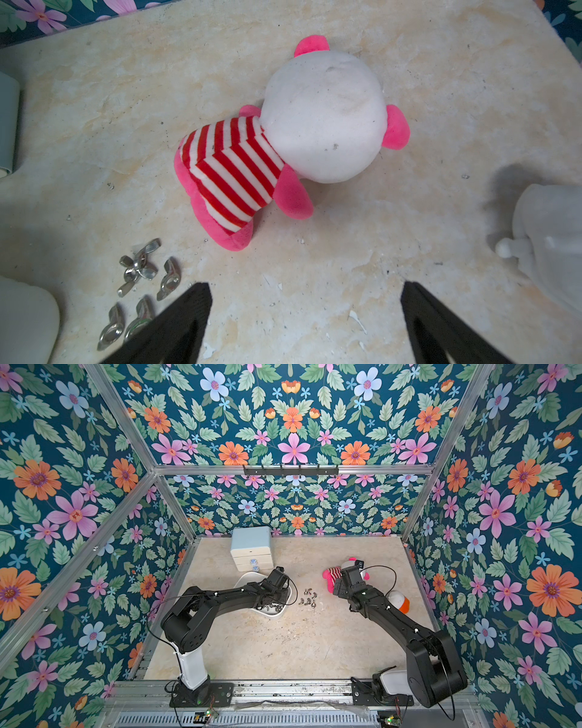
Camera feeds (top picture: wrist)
> Measure the sideways offset of the striped plush toy at 314,126 from the jaws. Answer in inches.
right: 0.4
> In the wrist camera's image, what's the vertical gap between the striped plush toy at 314,126 and the gripper's pointing direction? Answer in inches.
up: 2.1
> Report the distance the striped plush toy at 314,126 lies ahead of the fingertips along the gripper's heading. Answer in inches.
3.4
